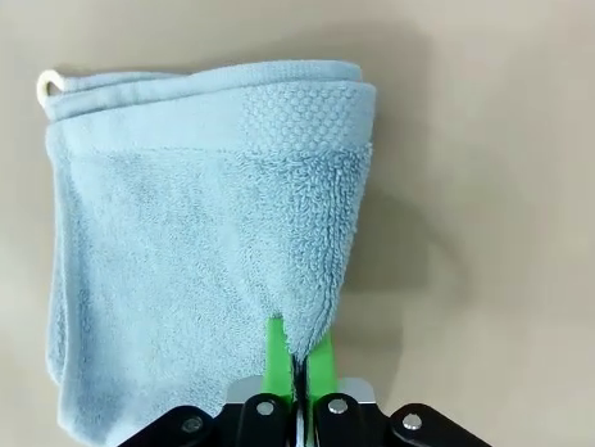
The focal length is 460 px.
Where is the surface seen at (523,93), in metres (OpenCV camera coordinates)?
(0.084, -0.049, 0.155)

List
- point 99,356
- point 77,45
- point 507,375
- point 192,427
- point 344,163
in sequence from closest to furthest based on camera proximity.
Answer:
point 192,427 → point 344,163 → point 507,375 → point 99,356 → point 77,45

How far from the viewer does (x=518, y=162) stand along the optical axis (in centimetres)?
15.9

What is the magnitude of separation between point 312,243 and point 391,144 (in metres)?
0.057

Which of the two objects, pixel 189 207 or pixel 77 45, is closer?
pixel 189 207

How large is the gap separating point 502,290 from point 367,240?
5.7 centimetres

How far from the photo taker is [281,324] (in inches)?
5.82

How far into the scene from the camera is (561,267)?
0.157 metres

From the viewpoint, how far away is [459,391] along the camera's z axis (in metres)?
0.175

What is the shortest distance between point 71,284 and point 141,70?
0.106m

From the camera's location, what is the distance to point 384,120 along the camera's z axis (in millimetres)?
174

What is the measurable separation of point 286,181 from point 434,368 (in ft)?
0.323

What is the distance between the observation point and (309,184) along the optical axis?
14.3 cm

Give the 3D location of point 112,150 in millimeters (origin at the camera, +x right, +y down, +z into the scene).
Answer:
(-81, -32, 192)

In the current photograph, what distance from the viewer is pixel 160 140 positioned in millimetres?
179

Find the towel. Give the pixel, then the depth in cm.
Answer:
(204,236), 16.7 cm

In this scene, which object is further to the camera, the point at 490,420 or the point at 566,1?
the point at 490,420

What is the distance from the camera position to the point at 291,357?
0.138 meters
